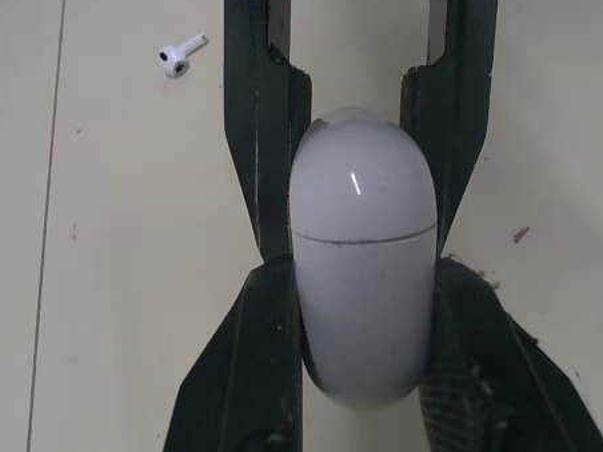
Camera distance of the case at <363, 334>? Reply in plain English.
Depth: 0.074 m.

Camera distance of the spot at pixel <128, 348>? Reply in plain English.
Depth: 0.226 m.

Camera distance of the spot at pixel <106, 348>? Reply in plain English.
Depth: 0.232 m.

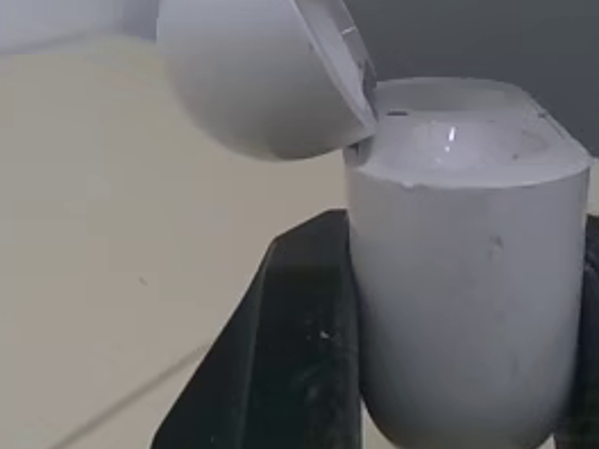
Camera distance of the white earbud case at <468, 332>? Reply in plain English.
Depth: 0.072 m.

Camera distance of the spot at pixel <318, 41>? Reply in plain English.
Depth: 0.071 m.

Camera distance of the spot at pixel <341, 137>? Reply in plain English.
Depth: 0.075 m.

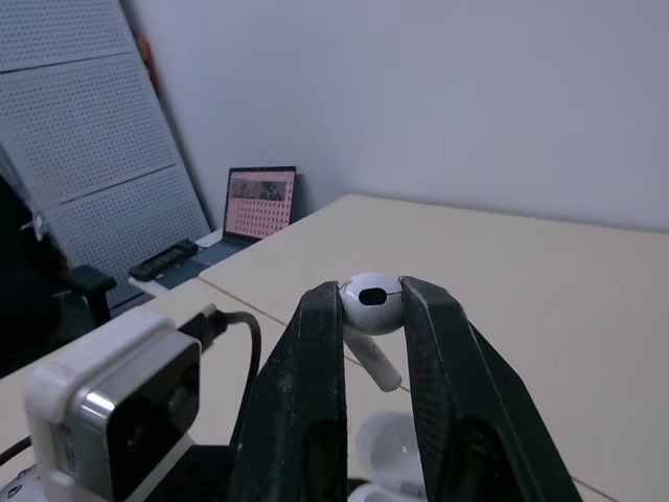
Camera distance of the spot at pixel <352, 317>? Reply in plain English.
Depth: 0.096 m.

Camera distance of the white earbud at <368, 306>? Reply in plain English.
Depth: 0.095 m.

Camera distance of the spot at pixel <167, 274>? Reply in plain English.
Depth: 1.063 m.

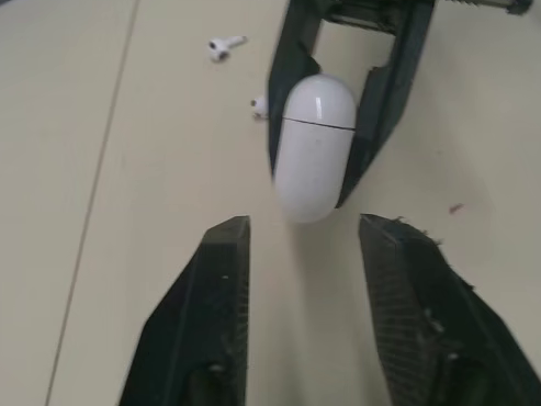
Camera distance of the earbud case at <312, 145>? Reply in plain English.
Depth: 0.126 m.

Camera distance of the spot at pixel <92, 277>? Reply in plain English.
Depth: 0.260 m.

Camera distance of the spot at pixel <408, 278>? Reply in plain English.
Depth: 0.070 m.

